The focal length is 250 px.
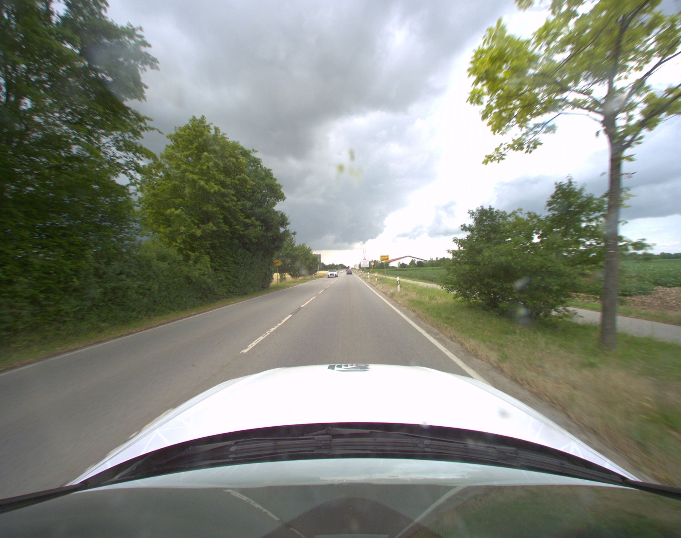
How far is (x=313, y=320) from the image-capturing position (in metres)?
7.69

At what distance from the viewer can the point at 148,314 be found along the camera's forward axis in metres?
9.59

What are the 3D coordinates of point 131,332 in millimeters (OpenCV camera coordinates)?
(-6020, 1811, 7165)

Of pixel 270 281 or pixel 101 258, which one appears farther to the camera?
pixel 270 281

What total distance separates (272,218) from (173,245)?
22.0 feet

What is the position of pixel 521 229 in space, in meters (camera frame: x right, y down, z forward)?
(3.77, -0.81, 5.46)

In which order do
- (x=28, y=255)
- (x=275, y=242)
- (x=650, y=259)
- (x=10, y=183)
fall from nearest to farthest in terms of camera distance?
(x=650, y=259)
(x=10, y=183)
(x=28, y=255)
(x=275, y=242)

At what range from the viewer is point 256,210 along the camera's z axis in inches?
659

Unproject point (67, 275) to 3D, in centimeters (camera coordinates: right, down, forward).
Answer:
(-740, 22, 678)

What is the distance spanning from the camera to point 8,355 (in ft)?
17.5

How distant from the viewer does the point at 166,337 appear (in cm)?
626

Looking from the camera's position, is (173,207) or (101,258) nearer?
(101,258)

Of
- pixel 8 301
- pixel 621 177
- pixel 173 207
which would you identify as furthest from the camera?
pixel 173 207

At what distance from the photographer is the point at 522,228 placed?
6075 mm

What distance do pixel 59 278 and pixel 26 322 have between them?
1156mm

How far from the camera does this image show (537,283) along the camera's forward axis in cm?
503

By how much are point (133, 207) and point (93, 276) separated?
7.62 ft

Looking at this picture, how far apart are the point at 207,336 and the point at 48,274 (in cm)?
438

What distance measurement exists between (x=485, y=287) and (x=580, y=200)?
9.93 ft

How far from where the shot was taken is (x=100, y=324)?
25.4ft

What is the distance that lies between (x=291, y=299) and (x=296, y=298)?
27.5 inches

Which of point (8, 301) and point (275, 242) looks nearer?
point (8, 301)

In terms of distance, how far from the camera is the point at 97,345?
5888 millimetres
